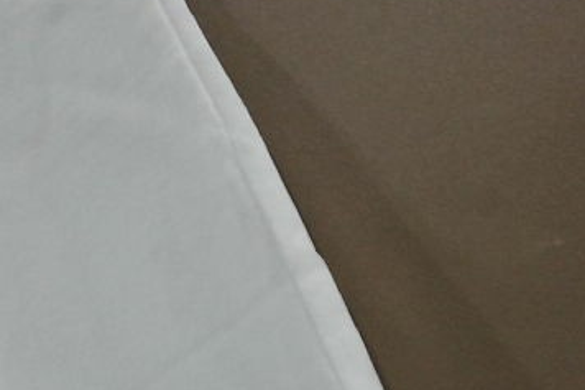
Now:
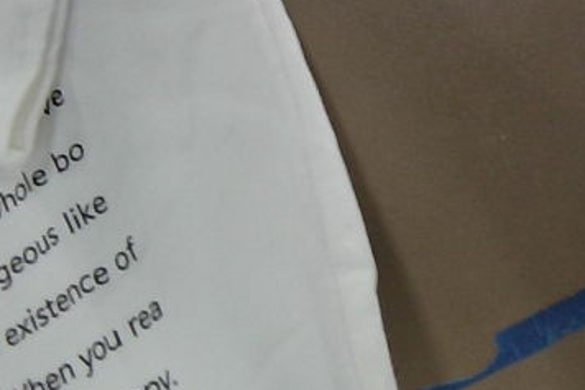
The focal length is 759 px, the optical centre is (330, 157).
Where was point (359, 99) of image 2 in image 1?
[364, 192]
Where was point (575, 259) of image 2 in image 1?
out of view
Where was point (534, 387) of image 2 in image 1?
out of view
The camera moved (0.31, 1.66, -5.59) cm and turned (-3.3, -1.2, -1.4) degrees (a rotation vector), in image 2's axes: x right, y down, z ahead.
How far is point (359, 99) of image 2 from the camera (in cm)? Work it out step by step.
Same point in image 1: (364, 192)
Lens distortion: small
With the camera's turn undone = (364, 192) rotated by (3.3, 1.2, 1.4) degrees = (380, 149)
Disparity in y = 149 - 99 = 50 px
Pixels from centre = 149 - 157 = -8 px
Depth = (focal length * move down - pixels from centre * move ahead) / disparity = (759 * 1.66 - (-8) * (-5.59)) / 50 = (1259.94 - 44.72) / 50 = 1215.22 / 50 = 24.3 cm
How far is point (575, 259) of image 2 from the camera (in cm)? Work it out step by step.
Same point in image 1: out of view, so can't triangulate
Estimated depth ~ 21.9 cm
